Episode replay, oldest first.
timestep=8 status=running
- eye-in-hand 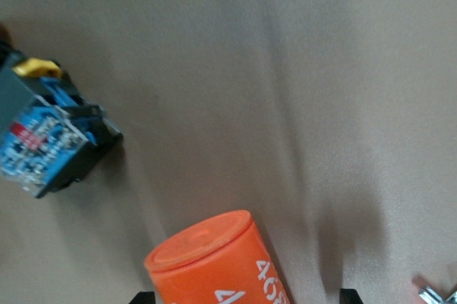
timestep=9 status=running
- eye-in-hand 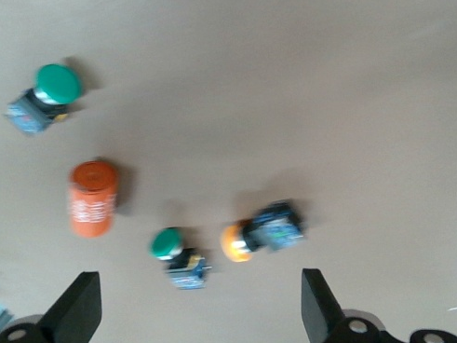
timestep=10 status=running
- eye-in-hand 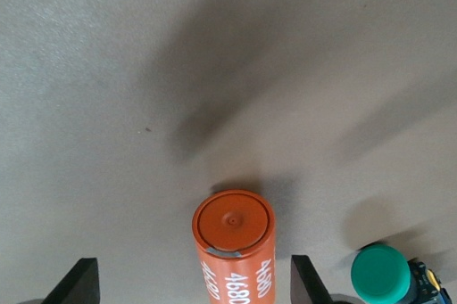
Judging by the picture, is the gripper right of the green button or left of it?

Left

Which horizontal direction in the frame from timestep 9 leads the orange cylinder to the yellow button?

Right

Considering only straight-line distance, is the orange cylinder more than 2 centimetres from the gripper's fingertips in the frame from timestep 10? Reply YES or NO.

YES

